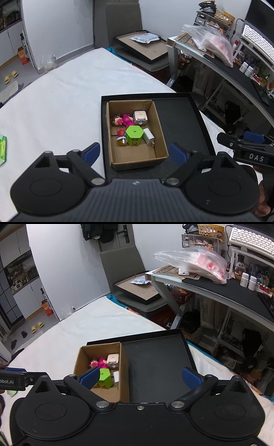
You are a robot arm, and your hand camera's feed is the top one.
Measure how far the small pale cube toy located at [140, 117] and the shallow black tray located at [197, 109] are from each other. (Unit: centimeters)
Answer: Around 27.4 cm, point to point.
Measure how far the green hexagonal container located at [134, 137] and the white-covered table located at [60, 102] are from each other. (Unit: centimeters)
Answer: Around 36.7 cm, point to point.
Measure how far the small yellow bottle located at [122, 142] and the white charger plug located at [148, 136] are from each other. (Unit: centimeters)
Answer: Around 8.6 cm, point to point.
